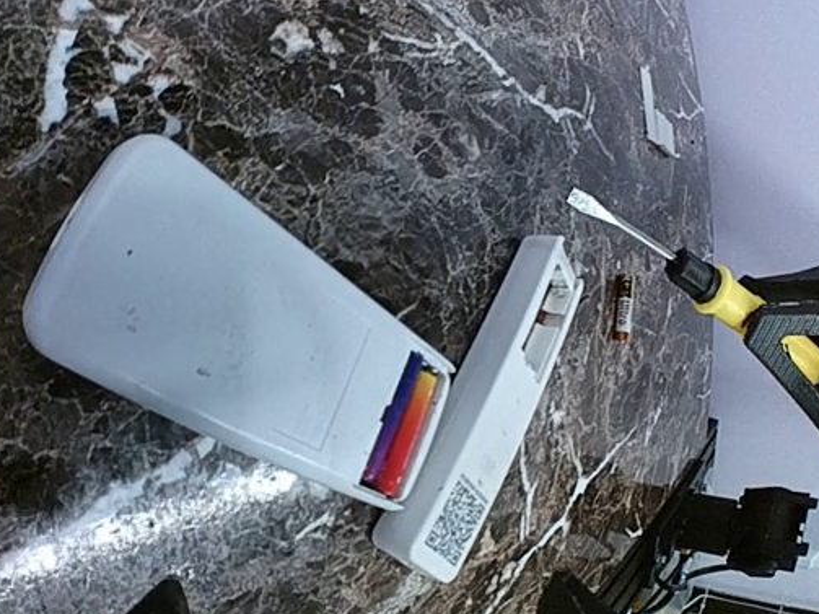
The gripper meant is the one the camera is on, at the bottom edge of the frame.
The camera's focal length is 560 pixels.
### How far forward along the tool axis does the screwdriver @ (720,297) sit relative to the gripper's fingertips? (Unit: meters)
About 0.096 meters.

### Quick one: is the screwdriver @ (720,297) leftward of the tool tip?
No.

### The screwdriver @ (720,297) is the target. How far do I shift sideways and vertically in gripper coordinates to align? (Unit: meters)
Right: 0.128 meters, up: 0.022 meters.

